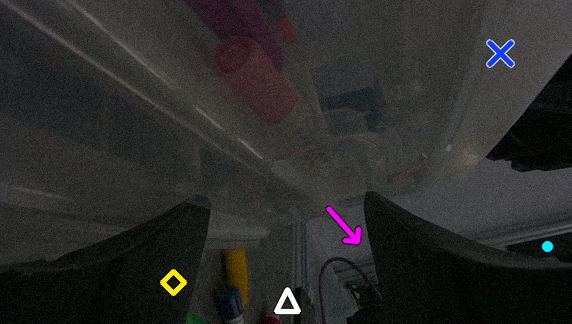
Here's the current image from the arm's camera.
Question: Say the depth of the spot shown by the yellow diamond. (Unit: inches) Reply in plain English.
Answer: The depth is 4.0 in.

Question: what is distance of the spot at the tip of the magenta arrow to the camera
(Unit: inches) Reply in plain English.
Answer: Estimated at 29.0 in.

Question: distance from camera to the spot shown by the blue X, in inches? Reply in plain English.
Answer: 2.7 in from the camera.

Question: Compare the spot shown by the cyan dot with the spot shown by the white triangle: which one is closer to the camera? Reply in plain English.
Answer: The closer one is the spot shown by the white triangle.

